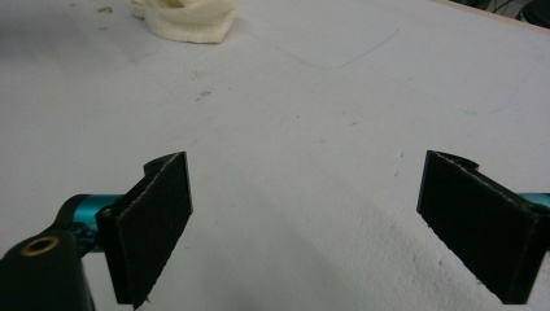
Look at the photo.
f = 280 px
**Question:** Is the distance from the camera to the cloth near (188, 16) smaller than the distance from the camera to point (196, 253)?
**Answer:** no

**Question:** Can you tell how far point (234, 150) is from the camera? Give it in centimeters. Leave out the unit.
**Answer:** 19.7

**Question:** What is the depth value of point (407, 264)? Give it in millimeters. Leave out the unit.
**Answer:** 145

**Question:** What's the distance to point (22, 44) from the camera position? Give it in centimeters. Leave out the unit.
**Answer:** 29.9

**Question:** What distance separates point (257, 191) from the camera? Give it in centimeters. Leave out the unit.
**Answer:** 17.5

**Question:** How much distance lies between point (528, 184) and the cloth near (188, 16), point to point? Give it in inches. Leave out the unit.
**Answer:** 12.6

